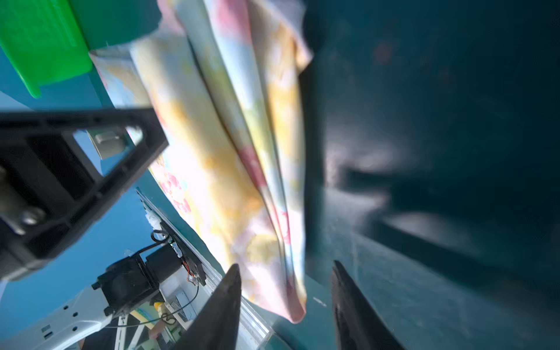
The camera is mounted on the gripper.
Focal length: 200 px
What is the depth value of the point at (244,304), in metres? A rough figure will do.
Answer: 0.29 m
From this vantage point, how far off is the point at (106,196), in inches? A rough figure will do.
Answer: 4 in
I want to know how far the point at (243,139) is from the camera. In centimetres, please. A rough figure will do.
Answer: 10 cm
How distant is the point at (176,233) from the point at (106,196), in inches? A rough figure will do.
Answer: 16 in
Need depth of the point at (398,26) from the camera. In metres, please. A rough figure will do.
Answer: 0.06 m
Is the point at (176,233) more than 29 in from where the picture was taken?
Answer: nope
